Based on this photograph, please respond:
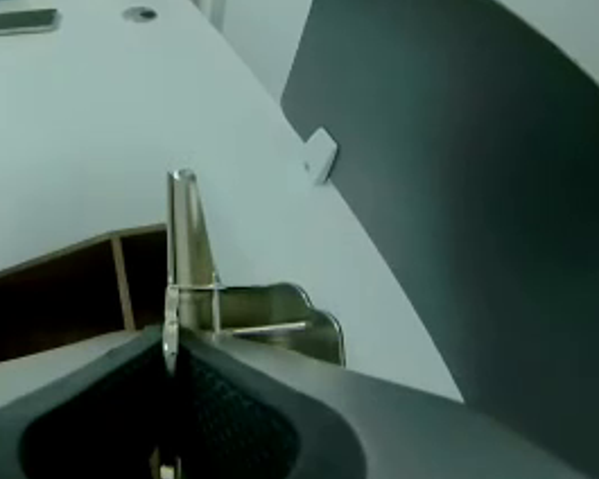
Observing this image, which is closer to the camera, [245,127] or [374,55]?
[374,55]

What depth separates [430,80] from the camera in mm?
264

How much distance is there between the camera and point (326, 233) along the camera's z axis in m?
0.386

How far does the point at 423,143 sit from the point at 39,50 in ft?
1.761

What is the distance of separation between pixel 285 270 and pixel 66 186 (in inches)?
9.54

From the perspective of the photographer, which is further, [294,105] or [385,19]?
[294,105]

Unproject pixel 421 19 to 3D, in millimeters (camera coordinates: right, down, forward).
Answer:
(107, -161, 243)

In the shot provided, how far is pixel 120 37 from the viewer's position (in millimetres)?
434

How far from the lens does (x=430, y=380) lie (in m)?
0.354

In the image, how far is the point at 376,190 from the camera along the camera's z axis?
1.179 ft

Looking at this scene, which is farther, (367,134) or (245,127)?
(245,127)

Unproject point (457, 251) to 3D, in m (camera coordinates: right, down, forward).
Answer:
(0.135, 0.014, 0.309)

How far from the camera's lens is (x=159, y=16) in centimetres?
49.7

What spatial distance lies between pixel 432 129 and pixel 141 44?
0.445 m

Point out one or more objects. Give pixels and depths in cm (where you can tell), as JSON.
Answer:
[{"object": "dark open container", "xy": [48, 301], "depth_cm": 20.9}, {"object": "folded lever", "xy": [263, 310]}]

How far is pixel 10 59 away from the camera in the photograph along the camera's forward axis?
1.093 ft

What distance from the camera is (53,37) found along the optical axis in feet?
1.260

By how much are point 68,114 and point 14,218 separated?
0.530 feet
